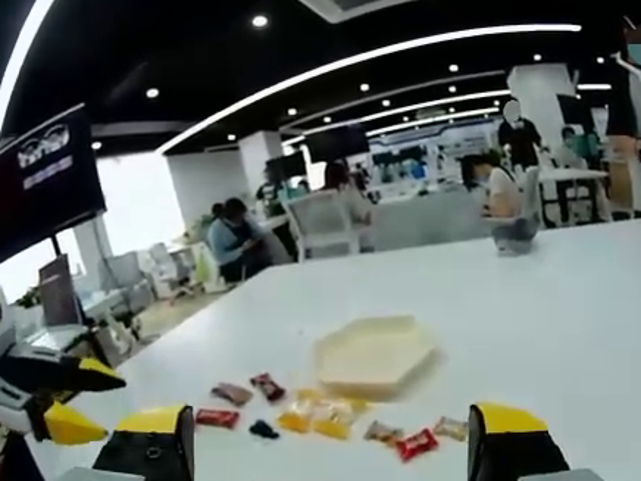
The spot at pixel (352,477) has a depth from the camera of 26 centimeters.
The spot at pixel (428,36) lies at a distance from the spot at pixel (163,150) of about 481 centimeters.
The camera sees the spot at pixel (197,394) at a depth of 49 centimeters.
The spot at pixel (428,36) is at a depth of 301 centimeters.
